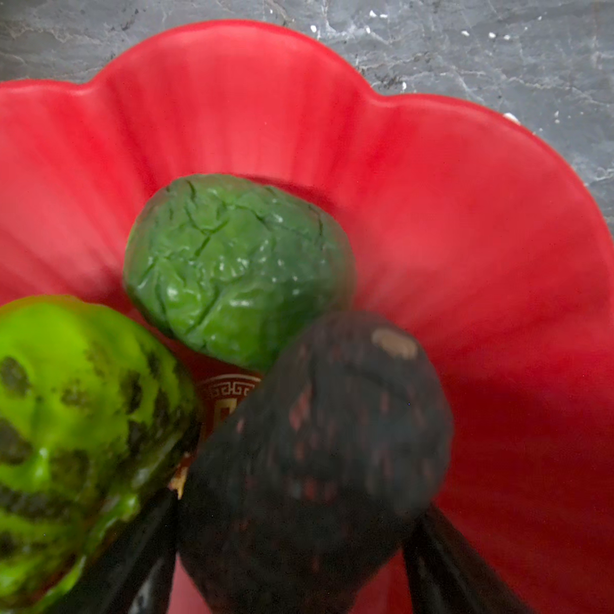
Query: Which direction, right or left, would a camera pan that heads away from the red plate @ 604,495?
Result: Left.
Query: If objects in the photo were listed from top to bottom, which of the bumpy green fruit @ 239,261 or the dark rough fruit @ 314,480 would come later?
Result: The dark rough fruit.
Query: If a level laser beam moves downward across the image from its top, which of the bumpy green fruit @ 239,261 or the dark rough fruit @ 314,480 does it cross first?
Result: The bumpy green fruit.
